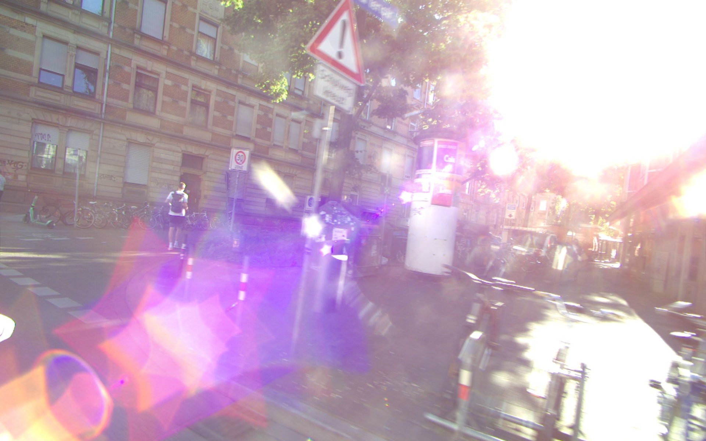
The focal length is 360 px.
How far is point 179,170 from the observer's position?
20.3 meters

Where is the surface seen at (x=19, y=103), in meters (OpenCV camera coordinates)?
(-14.31, -5.23, 15.48)

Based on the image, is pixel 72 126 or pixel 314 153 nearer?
pixel 72 126

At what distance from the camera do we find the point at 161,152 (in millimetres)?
19562

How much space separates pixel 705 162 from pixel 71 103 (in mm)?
22541

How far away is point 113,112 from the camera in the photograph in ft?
58.8

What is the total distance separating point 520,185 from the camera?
24453 mm

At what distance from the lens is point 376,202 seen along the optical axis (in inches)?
1230

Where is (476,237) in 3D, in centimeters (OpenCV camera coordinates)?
(381, 22, 1138)

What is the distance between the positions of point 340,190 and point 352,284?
4.40m

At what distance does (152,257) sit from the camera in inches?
365

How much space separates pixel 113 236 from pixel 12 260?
5.74m

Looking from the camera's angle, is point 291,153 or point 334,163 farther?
point 291,153

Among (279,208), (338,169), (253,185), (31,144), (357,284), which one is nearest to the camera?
(357,284)

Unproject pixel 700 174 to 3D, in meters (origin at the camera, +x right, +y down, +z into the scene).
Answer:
(6.90, -1.08, 7.24)

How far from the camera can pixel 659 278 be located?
508 inches

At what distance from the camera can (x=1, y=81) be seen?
15.2 m

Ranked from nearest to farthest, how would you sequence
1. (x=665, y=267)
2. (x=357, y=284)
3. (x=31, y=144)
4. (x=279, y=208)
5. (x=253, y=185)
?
(x=357, y=284), (x=665, y=267), (x=31, y=144), (x=253, y=185), (x=279, y=208)

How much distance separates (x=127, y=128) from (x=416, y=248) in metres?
16.4

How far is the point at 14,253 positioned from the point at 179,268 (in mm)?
3132

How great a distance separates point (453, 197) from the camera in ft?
32.7

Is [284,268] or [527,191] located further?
[527,191]

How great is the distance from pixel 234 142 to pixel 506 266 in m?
16.8
